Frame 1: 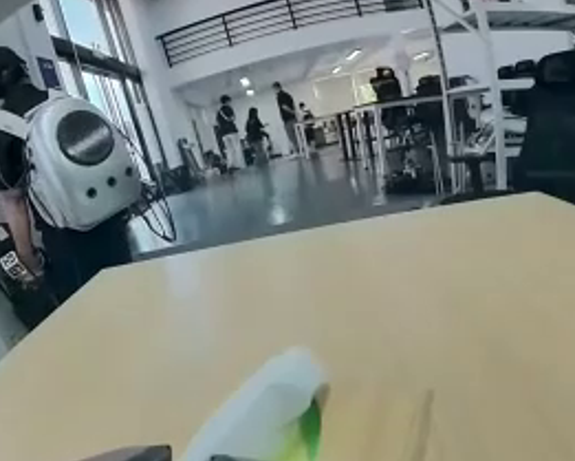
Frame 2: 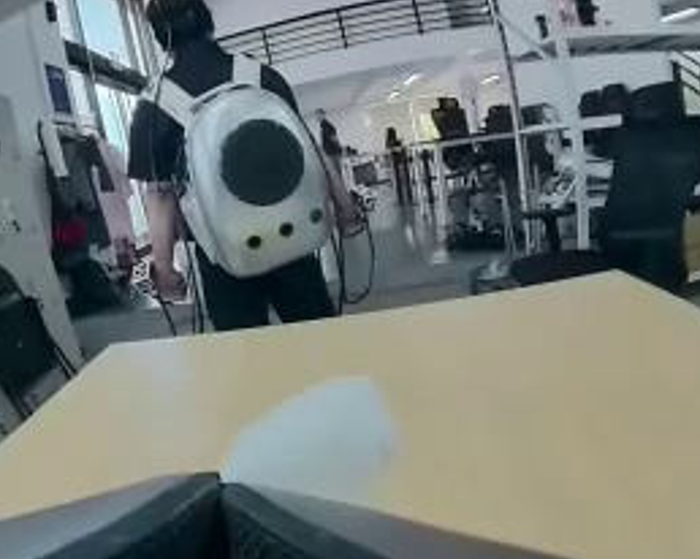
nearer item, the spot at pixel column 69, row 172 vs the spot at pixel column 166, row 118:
The spot at pixel column 166, row 118.
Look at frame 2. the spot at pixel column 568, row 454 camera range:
0.4 m.
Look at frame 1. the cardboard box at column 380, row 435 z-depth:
0.2 m.
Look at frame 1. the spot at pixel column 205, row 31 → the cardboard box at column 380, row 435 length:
6.2 m.
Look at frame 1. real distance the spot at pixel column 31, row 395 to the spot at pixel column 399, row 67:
6.8 m.
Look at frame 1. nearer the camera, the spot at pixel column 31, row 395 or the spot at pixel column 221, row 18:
The spot at pixel column 31, row 395.
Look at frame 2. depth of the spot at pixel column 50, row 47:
2.5 m.
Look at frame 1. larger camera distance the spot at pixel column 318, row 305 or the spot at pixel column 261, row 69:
The spot at pixel column 261, row 69.
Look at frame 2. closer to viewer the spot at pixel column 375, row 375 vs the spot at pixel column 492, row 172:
The spot at pixel column 375, row 375.
